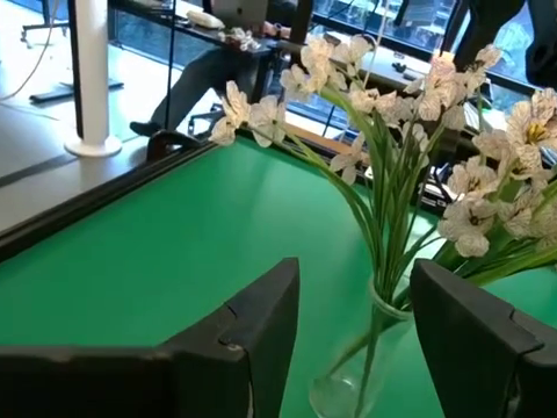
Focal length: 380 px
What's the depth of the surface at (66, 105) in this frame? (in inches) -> 110.1 inches
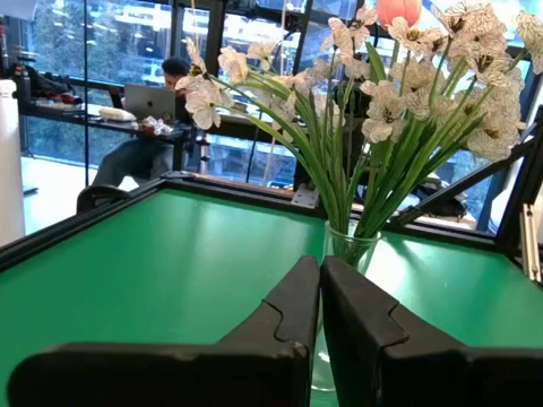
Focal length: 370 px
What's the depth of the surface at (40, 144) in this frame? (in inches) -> 144.0 inches
